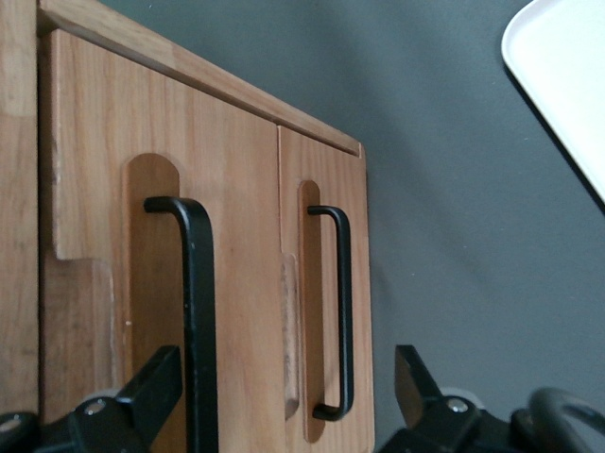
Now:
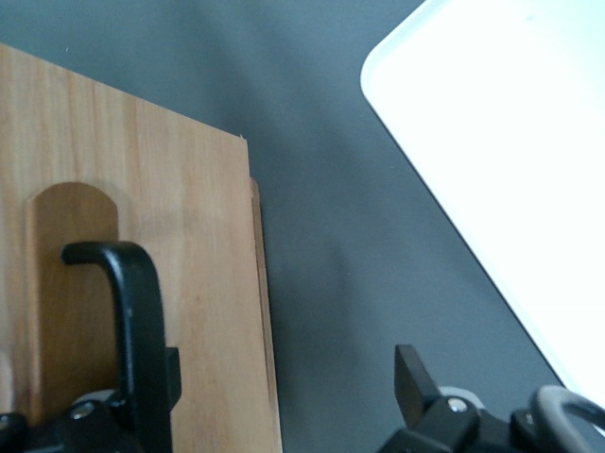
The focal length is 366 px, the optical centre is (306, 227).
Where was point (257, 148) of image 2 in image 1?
[368, 113]
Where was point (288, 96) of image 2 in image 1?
[409, 59]
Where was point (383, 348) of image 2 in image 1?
[502, 325]
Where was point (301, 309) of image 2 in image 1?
[408, 280]
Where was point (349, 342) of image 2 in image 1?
[462, 316]
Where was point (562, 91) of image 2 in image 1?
out of view
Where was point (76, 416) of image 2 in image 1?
on the gripper
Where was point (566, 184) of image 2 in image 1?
out of view
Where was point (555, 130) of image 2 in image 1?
out of view
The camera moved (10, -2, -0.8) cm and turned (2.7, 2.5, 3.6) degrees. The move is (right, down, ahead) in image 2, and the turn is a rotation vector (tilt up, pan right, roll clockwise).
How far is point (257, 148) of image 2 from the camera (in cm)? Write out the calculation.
In image 1: (368, 113)
Lens distortion: small
Corrected for the turn = (368, 113) rotated by (-2.7, -2.5, -3.6) degrees = (344, 129)
Parallax in x = 344 - 257 = 87 px
Pixels from centre = 344 - 306 = 38 px
Depth = (focal length * move right - pixels from centre * move ahead) / parallax = (366 * 10 - 38 * (-0.8)) / 87 = (3660 - (-30.4)) / 87 = 3690.4 / 87 = 42.4 cm
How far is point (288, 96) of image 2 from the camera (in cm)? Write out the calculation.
In image 1: (409, 59)
Lens distortion: small
Corrected for the turn = (409, 59) rotated by (-2.7, -2.5, -3.6) degrees = (380, 76)
Parallax in x = 380 - 288 = 92 px
Pixels from centre = 380 - 306 = 74 px
Depth = (focal length * move right - pixels from centre * move ahead) / parallax = (366 * 10 - 74 * (-0.8)) / 92 = (3660 - (-59.2)) / 92 = 3719.2 / 92 = 40.4 cm
